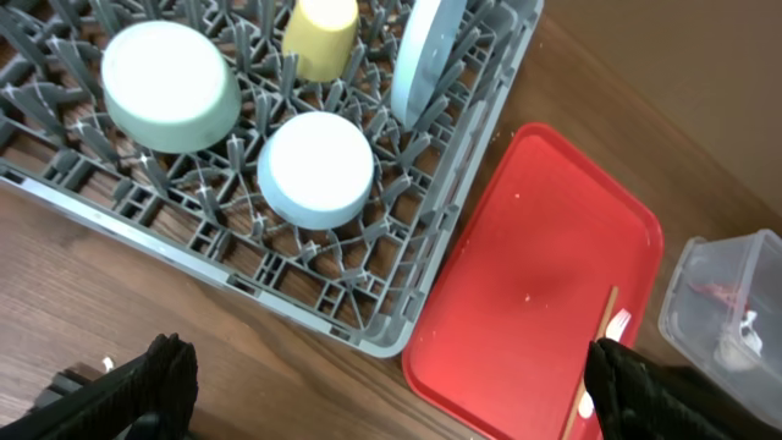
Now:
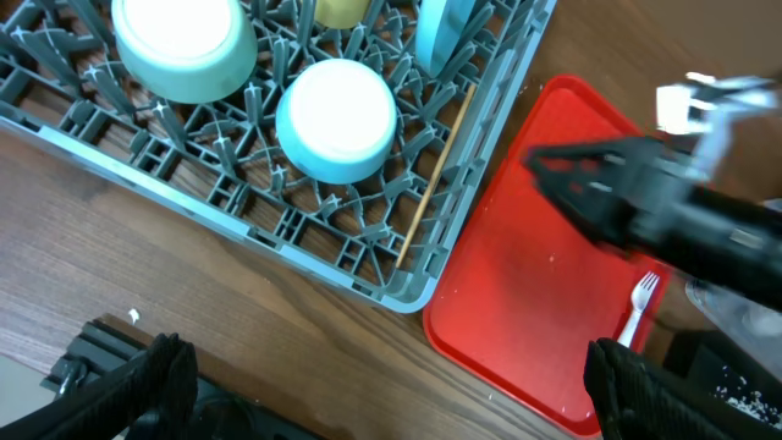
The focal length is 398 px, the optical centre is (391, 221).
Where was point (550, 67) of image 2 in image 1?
[520, 116]
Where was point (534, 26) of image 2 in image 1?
[502, 80]
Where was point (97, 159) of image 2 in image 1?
[77, 209]
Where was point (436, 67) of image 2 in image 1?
[412, 117]
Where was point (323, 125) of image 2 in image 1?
[303, 174]
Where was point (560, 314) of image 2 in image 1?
[538, 354]
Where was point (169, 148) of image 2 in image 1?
[151, 195]
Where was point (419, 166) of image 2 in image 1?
[397, 211]
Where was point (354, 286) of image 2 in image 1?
[332, 331]
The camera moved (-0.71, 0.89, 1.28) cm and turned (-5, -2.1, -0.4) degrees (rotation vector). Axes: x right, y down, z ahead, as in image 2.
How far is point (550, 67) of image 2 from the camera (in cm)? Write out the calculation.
In image 1: (520, 116)
Lens distortion: small
Without the rotation = (520, 116) rotated by (5, 2.1, 0.4) degrees = (541, 77)
Disparity in y = 77 - 67 = 10 px
Pixels from centre = 77 - 221 = -144 px
Depth = (focal length · move down - pixels from centre · move ahead) / disparity = (398 · 0.89 - (-144) · 1.28) / 10 = (354.22 - (-184.32)) / 10 = 538.54 / 10 = 53.9 cm
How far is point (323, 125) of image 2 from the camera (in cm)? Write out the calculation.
In image 1: (303, 174)
Lens distortion: small
Without the rotation = (303, 174) rotated by (5, 2.1, 0.4) degrees = (318, 138)
Disparity in y = 138 - 125 = 13 px
Pixels from centre = 138 - 221 = -83 px
Depth = (focal length · move down - pixels from centre · move ahead) / disparity = (398 · 0.89 - (-83) · 1.28) / 13 = (354.22 - (-106.24)) / 13 = 460.46 / 13 = 35.4 cm
